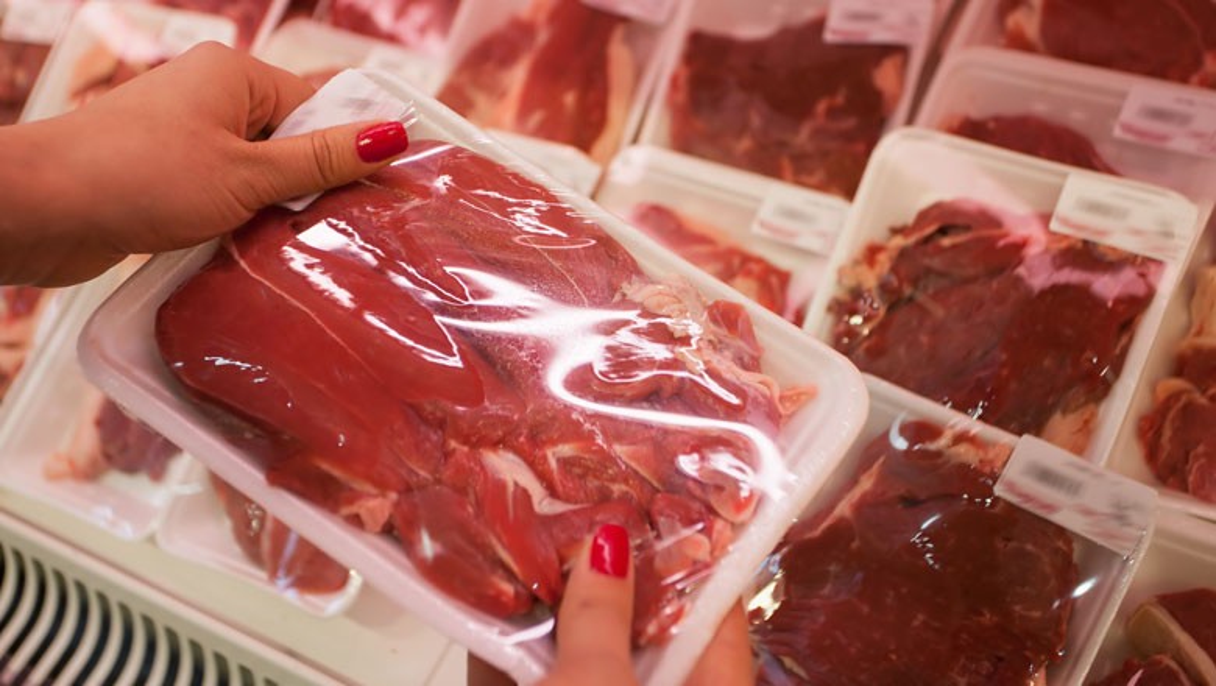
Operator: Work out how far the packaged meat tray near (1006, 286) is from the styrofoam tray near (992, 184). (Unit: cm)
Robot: 7.0
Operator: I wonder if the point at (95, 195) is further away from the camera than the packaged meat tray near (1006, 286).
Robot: Nope.
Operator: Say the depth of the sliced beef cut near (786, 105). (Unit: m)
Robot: 0.780
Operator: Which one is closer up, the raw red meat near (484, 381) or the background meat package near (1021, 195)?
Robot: raw red meat
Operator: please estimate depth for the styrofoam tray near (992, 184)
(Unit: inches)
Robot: 27.5
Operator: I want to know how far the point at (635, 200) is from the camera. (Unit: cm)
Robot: 78.8
